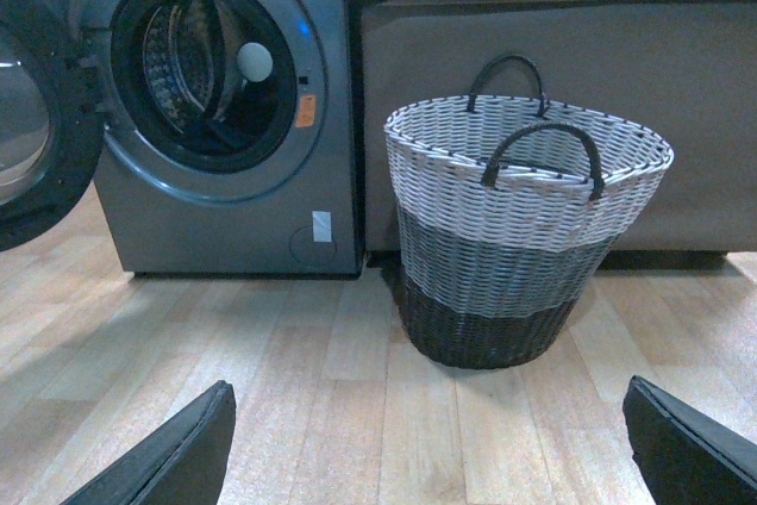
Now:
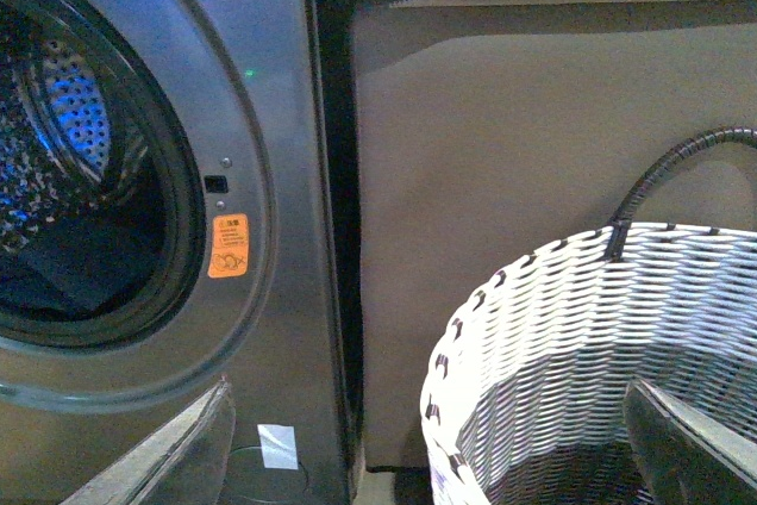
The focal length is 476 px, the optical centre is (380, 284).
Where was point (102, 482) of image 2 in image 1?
on the gripper
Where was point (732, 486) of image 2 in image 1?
on the gripper
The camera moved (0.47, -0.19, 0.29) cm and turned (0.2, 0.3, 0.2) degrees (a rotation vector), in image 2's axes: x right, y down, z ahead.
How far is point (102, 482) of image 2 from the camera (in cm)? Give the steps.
In image 1: it moves with the camera, so can't triangulate
Depth ≈ 7.3 cm
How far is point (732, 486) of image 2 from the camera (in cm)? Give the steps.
In image 1: it moves with the camera, so can't triangulate
Depth ≈ 6.7 cm
